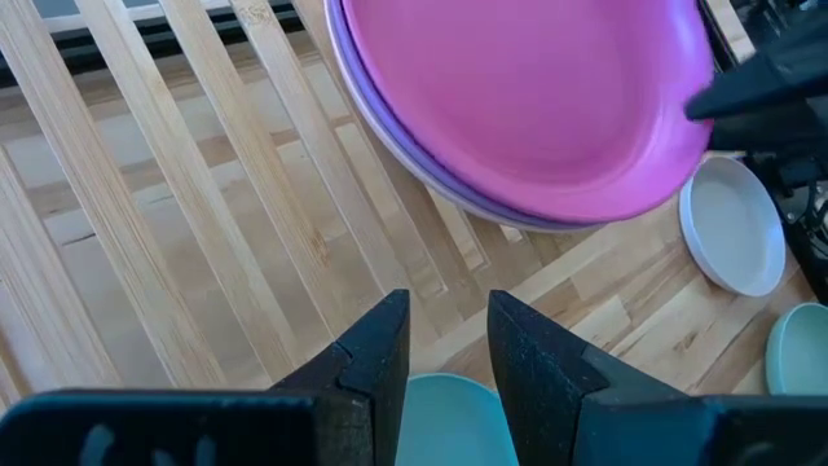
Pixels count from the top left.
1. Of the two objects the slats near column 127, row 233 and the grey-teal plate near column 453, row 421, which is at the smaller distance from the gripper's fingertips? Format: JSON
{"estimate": "slats"}
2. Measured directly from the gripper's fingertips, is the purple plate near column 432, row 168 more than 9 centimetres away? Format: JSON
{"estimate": false}
